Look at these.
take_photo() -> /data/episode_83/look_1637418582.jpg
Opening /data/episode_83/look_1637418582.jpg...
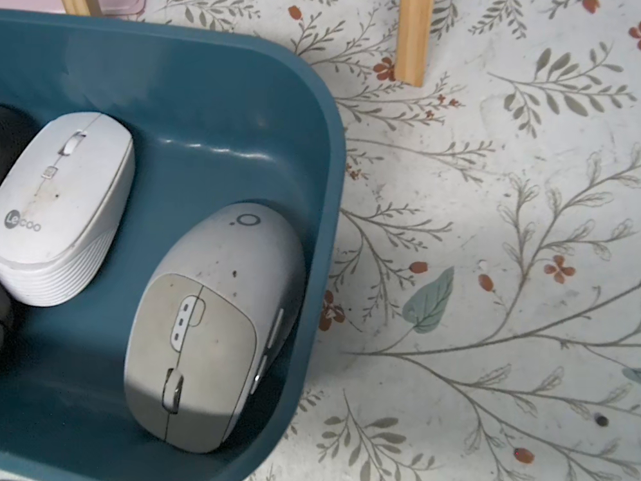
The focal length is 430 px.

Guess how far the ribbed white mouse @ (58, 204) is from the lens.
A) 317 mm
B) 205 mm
B
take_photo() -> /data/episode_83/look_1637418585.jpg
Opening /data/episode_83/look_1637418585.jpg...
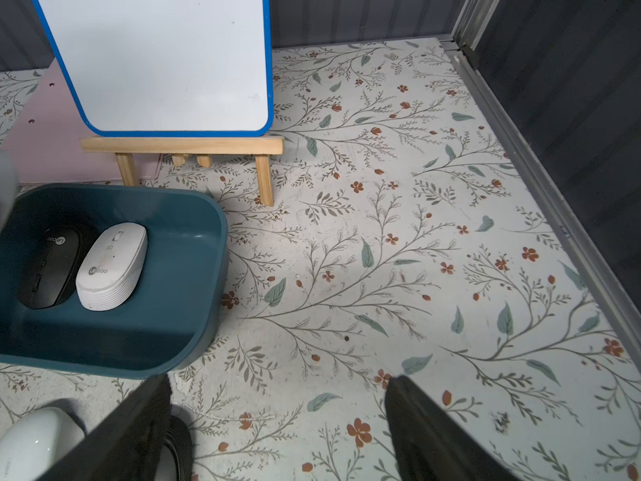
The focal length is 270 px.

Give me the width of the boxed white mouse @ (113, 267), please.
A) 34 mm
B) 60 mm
B
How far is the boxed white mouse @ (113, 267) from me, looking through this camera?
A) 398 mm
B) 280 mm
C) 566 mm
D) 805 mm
B
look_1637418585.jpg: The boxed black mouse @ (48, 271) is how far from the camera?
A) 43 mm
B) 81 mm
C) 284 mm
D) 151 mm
C
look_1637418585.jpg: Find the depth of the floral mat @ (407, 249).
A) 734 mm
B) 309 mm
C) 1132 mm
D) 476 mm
B
